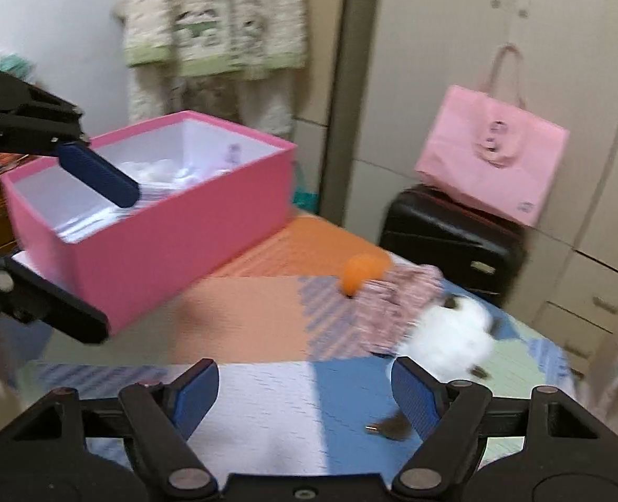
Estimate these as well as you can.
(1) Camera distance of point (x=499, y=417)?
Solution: 8.1 centimeters
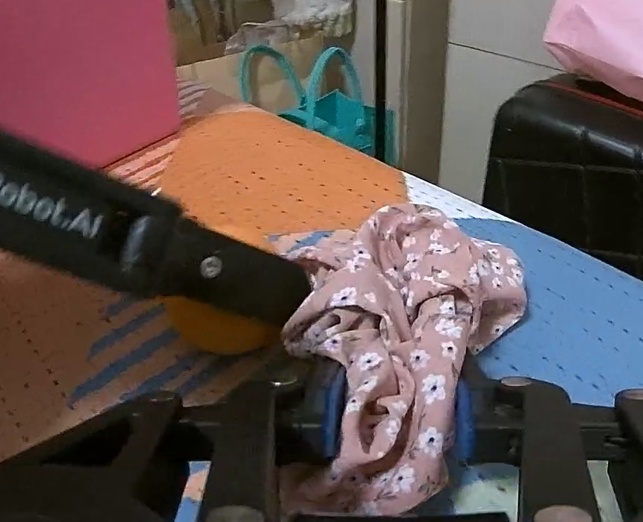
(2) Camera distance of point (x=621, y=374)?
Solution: 15.9 centimeters
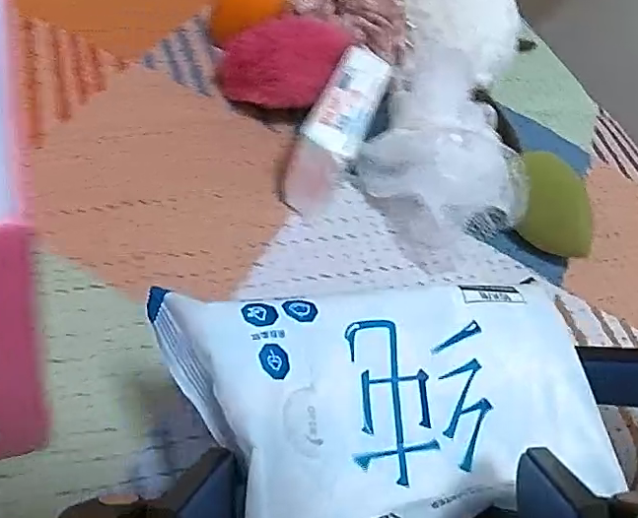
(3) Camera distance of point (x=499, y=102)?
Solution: 41.6 centimeters
